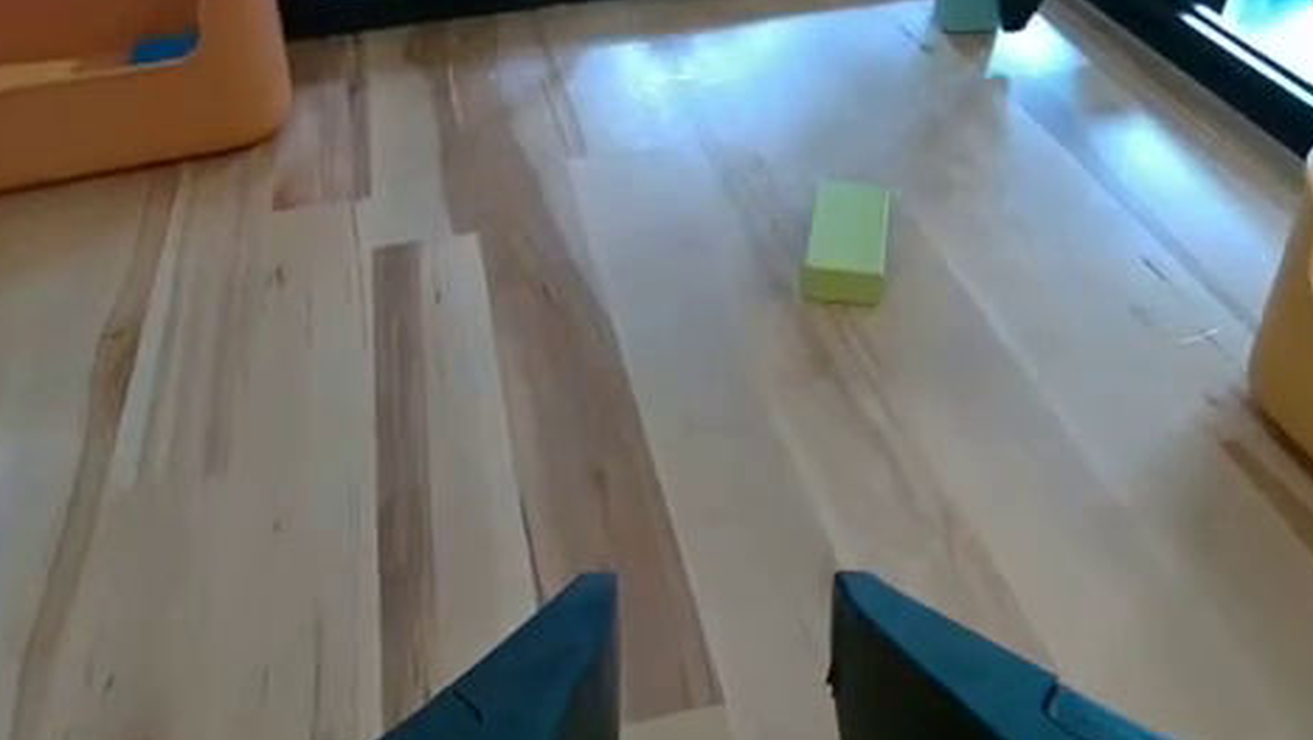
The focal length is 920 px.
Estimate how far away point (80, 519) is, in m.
0.28
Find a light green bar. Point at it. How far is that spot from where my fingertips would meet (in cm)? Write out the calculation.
Where the fingertips would meet: pixel (738, 608), depth ~ 10.9 cm
Light green bar: pixel (847, 240), depth ~ 34.8 cm
Ahead = object depth - fingertip depth = 34.8 - 10.9 = 23.9 cm
Right of the fingertips ~ 6.5 cm
Down from the fingertips ~ -9.9 cm
Distance = sqrt(ahead**2 + right**2 + down**2) = sqrt(23.9**2 + 6.5**2 + (-9.9)**2) = 26.7 cm
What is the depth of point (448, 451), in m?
0.30
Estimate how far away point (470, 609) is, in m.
0.26
